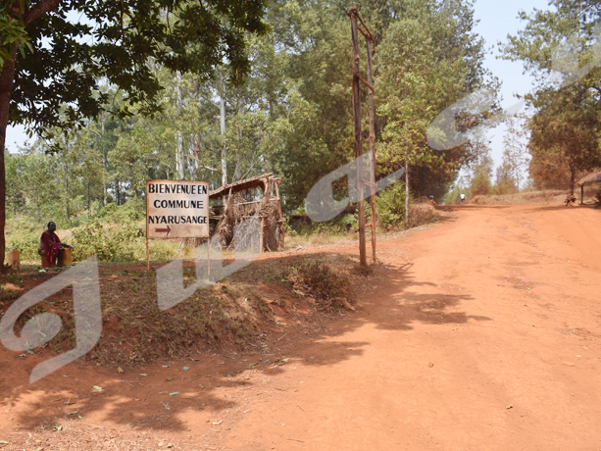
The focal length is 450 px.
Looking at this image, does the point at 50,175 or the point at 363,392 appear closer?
the point at 363,392

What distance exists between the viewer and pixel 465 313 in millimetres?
8905

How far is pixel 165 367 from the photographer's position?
5966 mm

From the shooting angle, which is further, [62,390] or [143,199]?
[143,199]

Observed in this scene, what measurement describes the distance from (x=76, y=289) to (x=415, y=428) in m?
5.38

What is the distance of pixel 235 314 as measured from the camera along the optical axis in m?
7.51

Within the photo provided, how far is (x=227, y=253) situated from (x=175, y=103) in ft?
43.8

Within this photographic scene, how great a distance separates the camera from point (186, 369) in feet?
19.6

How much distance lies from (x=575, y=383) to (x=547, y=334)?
227cm

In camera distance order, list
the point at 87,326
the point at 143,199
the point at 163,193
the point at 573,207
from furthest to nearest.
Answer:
the point at 143,199 > the point at 573,207 > the point at 163,193 > the point at 87,326

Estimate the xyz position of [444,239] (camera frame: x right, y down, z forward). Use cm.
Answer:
(532, 53, 1718)

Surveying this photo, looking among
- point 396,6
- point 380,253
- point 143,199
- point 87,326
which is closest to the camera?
point 87,326

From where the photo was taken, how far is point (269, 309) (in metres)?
8.26

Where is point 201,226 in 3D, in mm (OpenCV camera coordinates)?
(-1835, 27, 8218)

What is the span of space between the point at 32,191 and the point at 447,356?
34.0 m

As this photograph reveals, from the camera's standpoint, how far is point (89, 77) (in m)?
9.66

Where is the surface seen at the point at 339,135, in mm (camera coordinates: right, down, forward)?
(2251, -5239, 26558)

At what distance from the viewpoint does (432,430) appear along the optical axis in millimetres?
4406

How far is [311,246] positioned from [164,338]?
11.1 m

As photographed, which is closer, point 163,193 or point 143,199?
point 163,193

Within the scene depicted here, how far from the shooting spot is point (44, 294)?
6495 millimetres

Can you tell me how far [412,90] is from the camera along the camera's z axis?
22.3 meters

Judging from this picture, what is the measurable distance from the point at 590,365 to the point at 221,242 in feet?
38.7
